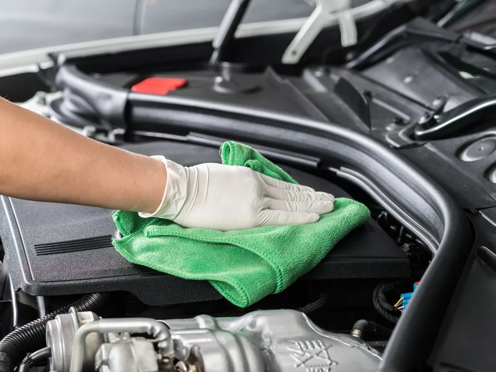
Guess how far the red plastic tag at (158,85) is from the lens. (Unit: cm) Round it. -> Around 139 cm
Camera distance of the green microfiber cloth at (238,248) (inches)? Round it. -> Around 37 in
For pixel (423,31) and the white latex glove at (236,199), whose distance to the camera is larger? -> Pixel (423,31)
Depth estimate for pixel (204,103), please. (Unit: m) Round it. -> Around 1.26 m
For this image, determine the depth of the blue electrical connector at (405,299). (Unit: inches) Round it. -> Around 37 in
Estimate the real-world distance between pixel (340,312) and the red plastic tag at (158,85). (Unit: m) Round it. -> Around 0.54 m
